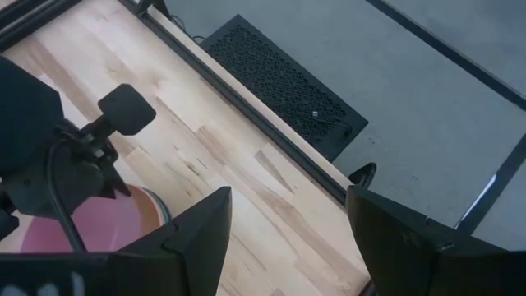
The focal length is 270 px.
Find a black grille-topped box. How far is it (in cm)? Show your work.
Pixel: (309, 107)
Edge pixels: (219, 28), (349, 142)
Size in the image = sqrt((349 - 219)^2 + (142 - 28)^2) = 173 px
Real size: about 59.4 cm
Distance = focal length * real size / size in the image = 270 * 59.4 / 173 = 92.7 cm
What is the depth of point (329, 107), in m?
0.859
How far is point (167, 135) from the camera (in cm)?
52.4
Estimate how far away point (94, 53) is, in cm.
57.3
